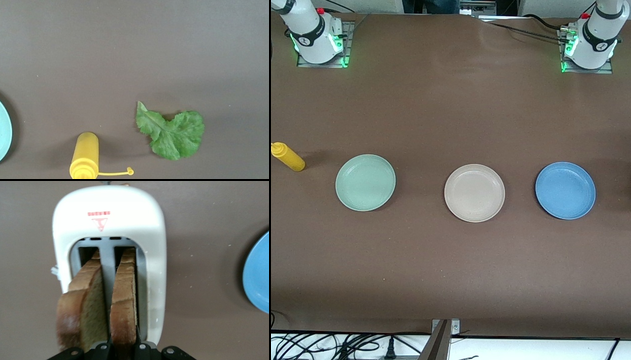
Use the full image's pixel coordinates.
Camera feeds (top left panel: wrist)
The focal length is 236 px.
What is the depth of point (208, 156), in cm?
53.4
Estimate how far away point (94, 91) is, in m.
0.488
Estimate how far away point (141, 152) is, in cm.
52.8
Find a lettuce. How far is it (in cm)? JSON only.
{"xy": [171, 132], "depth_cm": 50.0}
